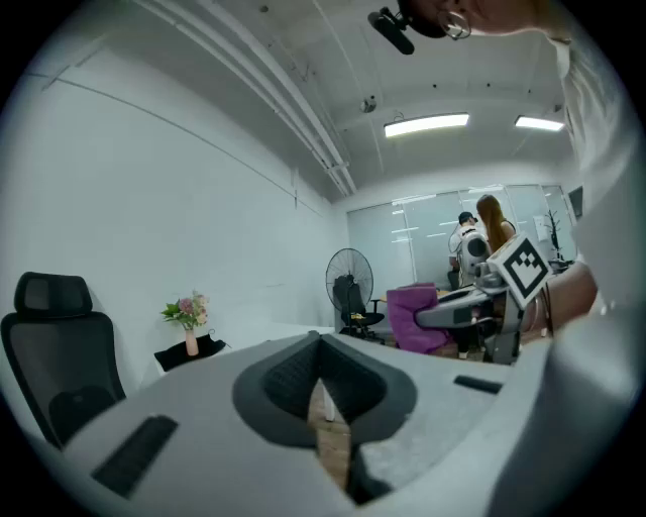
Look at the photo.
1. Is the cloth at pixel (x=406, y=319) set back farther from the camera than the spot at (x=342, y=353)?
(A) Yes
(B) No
A
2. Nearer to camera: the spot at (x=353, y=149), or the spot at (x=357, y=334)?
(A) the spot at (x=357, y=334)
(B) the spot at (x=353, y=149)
A
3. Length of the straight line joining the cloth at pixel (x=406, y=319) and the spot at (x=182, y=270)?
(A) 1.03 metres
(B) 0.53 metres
A
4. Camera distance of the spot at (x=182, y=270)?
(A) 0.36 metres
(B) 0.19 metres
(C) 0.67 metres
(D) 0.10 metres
C
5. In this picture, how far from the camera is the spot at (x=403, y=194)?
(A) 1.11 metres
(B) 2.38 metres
B
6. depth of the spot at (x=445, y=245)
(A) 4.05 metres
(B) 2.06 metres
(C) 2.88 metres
B
